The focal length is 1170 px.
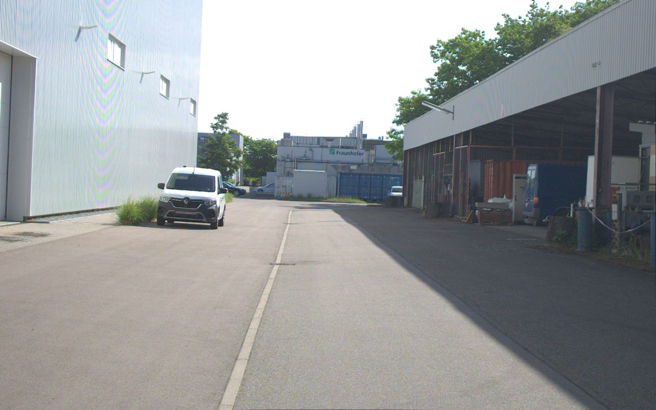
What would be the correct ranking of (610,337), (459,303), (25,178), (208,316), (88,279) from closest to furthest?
(610,337) < (208,316) < (459,303) < (88,279) < (25,178)

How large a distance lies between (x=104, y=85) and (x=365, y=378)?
32.5m

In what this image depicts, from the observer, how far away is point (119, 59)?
4275cm

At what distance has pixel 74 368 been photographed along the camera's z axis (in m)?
9.00

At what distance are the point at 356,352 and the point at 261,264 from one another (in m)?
11.6

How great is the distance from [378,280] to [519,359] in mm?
8620

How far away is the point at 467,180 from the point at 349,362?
147ft

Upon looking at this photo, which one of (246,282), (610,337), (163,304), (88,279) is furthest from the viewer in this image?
(246,282)

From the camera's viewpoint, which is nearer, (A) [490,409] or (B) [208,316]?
(A) [490,409]

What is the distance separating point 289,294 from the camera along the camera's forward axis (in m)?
16.3

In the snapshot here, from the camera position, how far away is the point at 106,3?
39871mm

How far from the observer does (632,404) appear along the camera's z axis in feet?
26.9

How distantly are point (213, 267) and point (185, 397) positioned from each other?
12096 millimetres

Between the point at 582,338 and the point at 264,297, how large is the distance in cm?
507

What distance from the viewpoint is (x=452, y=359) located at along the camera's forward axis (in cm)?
1031

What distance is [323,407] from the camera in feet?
26.4

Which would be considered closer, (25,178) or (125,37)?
(25,178)

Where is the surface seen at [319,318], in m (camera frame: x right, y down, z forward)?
(-0.07, 1.32, 13.17)

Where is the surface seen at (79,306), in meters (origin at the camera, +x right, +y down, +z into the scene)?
(-2.75, 1.17, 13.11)

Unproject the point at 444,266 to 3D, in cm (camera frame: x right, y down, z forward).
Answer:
(220, 121, 2171)

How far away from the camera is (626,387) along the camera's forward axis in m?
8.90

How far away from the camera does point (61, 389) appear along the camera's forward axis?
8235 mm

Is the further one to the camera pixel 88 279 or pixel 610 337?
pixel 88 279
